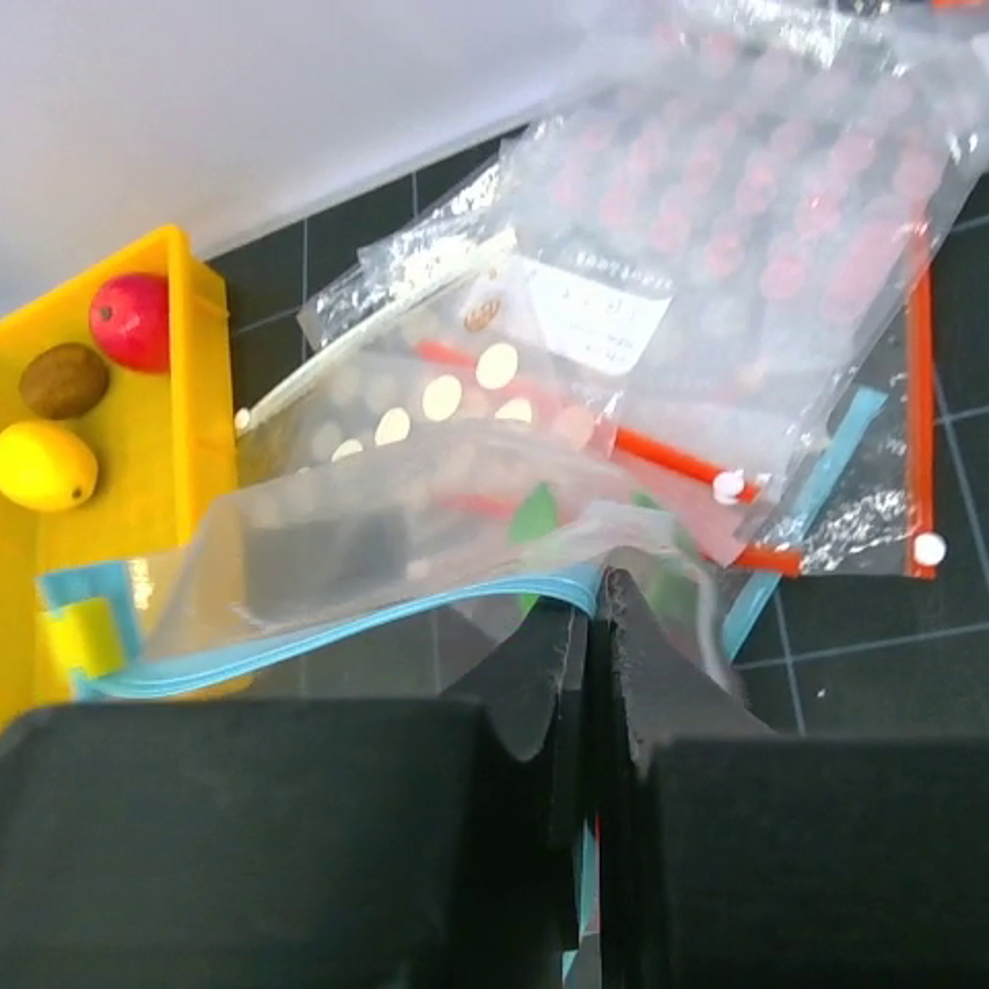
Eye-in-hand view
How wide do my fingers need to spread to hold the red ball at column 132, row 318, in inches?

My estimate is 2.2 inches.

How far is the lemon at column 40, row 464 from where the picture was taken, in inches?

I'd say 24.0 inches.

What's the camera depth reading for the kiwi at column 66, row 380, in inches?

It's roughly 25.7 inches from the lens.

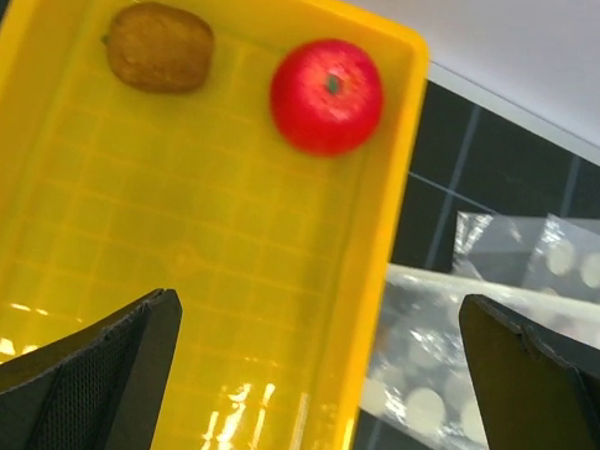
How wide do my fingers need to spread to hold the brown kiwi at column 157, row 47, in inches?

My estimate is 2.5 inches.

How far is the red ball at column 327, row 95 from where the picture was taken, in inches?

I'd say 11.7 inches.

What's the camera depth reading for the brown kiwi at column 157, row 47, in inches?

It's roughly 11.9 inches from the lens.

